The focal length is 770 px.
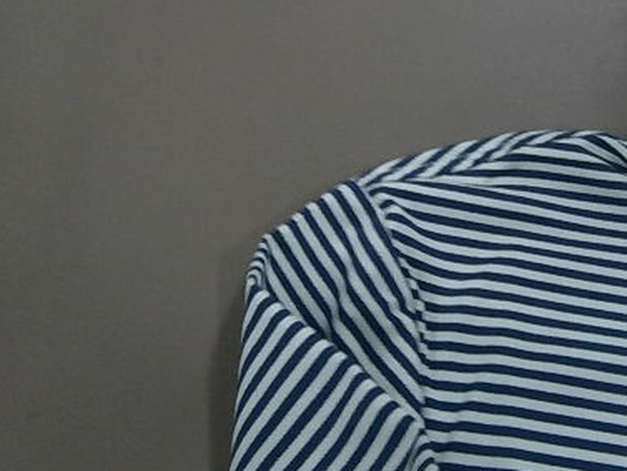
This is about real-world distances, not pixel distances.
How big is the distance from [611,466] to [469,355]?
54 millimetres

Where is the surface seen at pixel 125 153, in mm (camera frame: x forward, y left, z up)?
(285, 67, 29)

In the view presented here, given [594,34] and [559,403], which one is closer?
[559,403]

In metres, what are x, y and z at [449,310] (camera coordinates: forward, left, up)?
(0.253, -0.045, -0.025)

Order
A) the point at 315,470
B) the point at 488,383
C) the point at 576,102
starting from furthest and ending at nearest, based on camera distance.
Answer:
the point at 576,102, the point at 488,383, the point at 315,470

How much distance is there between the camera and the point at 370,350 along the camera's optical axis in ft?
0.800

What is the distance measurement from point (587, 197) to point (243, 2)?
0.156m

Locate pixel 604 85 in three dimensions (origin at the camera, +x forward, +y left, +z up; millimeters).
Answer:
(291, -114, 59)

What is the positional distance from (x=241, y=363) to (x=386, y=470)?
0.056 meters

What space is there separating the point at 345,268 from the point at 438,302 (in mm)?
34

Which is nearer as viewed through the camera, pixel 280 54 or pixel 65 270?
pixel 65 270

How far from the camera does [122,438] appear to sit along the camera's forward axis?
24.4 cm

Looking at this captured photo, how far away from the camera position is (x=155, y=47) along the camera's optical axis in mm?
305

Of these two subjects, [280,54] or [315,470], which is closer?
[315,470]

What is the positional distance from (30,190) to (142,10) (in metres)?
0.085

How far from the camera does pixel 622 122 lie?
0.285 meters

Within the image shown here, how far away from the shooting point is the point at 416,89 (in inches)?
11.54

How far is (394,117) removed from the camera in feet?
0.947

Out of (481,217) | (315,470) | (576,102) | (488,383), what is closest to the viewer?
(315,470)

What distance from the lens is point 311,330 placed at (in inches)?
9.24

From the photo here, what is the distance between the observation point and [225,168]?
0.282 m

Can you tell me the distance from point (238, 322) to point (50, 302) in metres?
0.061

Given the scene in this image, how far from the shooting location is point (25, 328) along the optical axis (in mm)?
260
